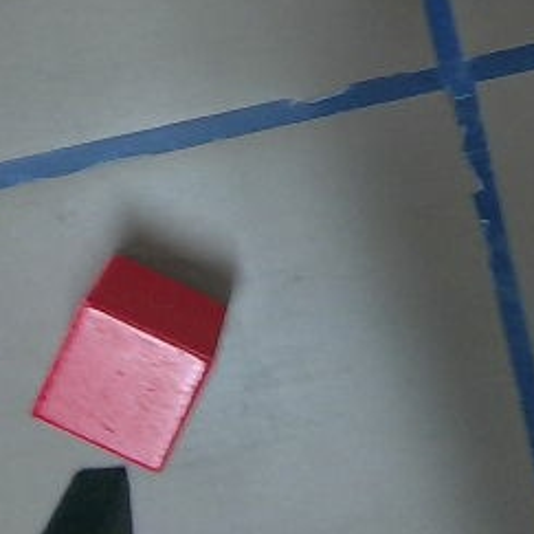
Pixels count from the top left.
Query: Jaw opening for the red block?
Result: The true width of the red block is 50 mm.
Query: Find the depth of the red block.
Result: The camera sees the red block at a depth of 358 mm.
